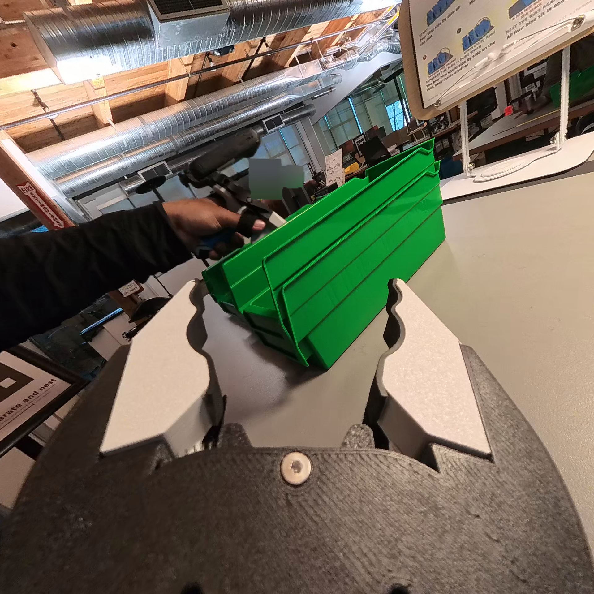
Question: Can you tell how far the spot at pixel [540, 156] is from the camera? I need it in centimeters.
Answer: approximately 42.3 cm

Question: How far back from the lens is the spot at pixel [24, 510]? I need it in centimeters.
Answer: approximately 4.7 cm

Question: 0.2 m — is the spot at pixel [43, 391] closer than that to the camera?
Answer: no

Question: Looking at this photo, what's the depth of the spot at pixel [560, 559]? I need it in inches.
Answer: approximately 1.7 in

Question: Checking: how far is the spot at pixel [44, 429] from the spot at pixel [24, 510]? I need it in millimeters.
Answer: approximately 3015 mm

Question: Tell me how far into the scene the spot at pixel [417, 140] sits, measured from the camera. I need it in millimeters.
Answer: approximately 3937 mm

